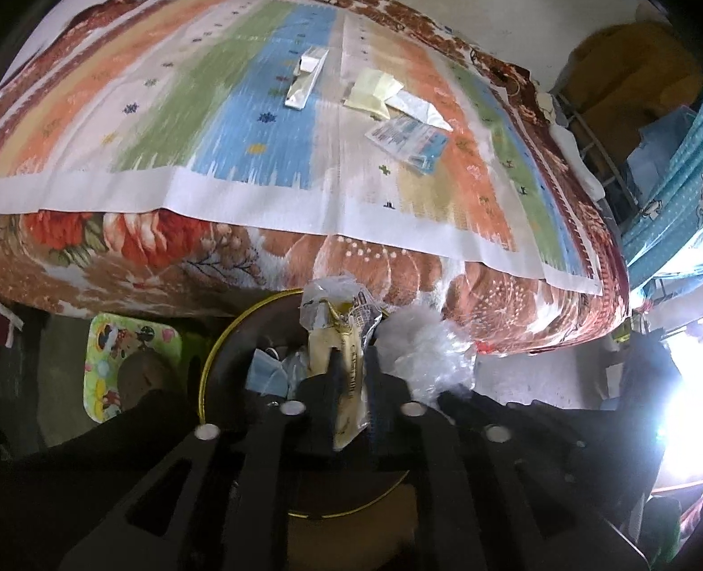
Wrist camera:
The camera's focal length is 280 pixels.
> How far away from the viewer does the point at <163, 253> sit? Give it in millimeters. Just the number.
207
> Going by depth from the camera, is the point at <349, 119> the nearer one relative to the yellow snack wrapper seen at <351, 366>? Write 1 for yes and 0 for no.
0
> What's the depth to the small carton seen at <305, 80>? Give it in millimeters. Just the number.
247
> how far away is the pale yellow paper seen at <372, 91> from the yellow snack wrapper seen at <351, 366>
Give it in millimeters. Just the number.
354
> I'd like the distance from the camera to the point at <427, 423>. Give it in millimeters. Just the number.
70
> What's the z-distance of the striped bedcover seen at <242, 129> from the camera? Give it in millimeters. Just the number.
248
> Which of these is closer to the viewer: the bed seen at <395, 281> or the blue-printed packet seen at <410, 138>?
bed
> What distance separates the pale yellow paper seen at <372, 91> from the camera? Give it in millimeters. Just the number.
304
